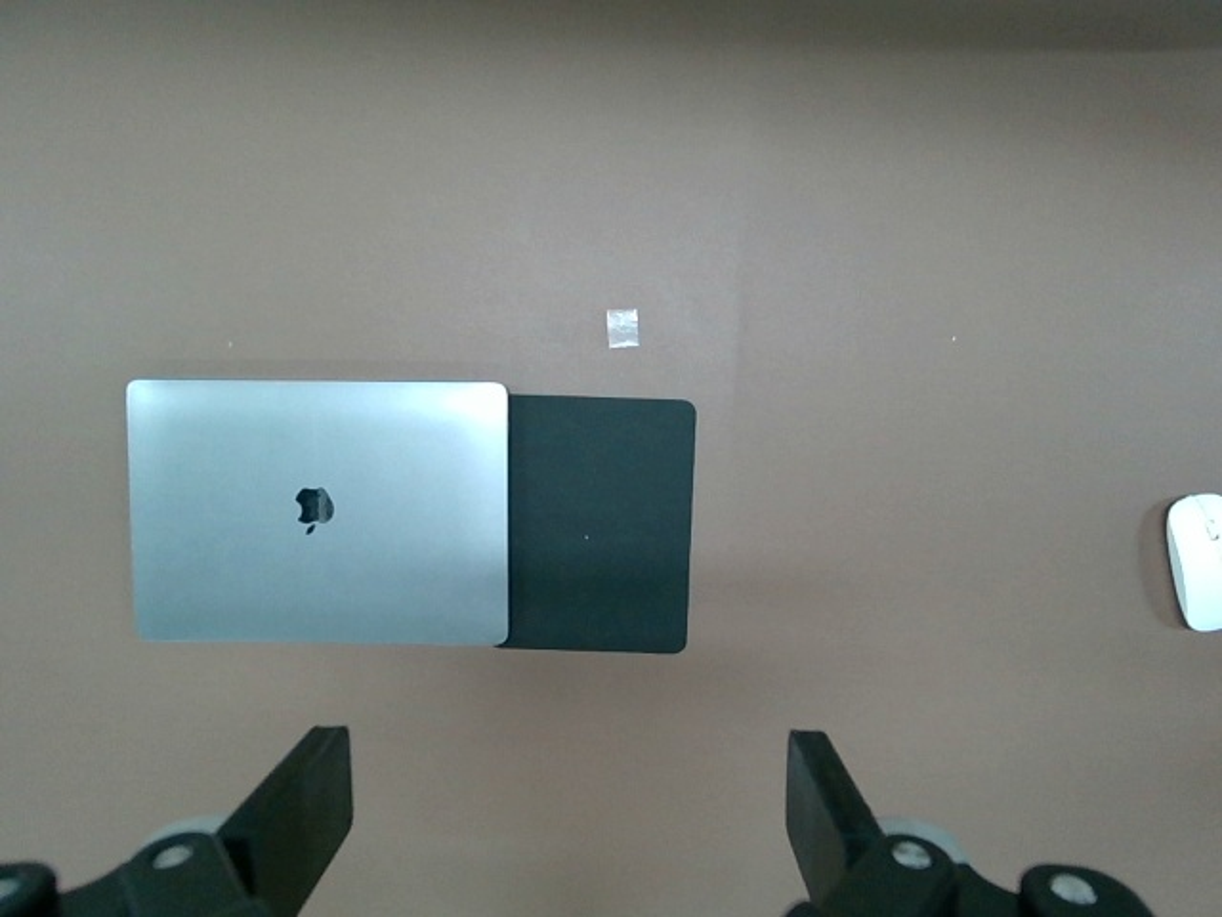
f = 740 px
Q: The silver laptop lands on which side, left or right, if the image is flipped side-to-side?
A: right
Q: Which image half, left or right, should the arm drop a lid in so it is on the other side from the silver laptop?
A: right
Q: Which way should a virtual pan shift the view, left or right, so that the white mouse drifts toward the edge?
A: left
